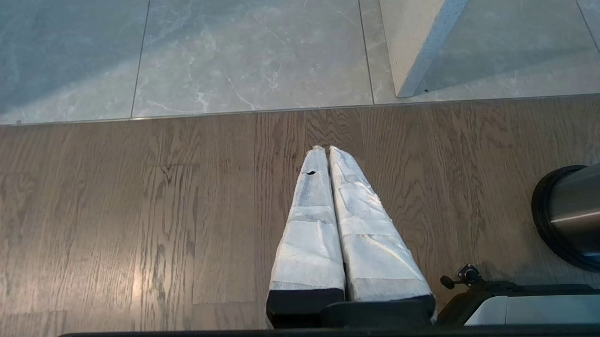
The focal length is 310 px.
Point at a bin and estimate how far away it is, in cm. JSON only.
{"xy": [569, 206], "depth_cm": 60.3}
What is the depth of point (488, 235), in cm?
66.3
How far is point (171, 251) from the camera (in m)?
0.663
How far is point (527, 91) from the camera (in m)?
0.772
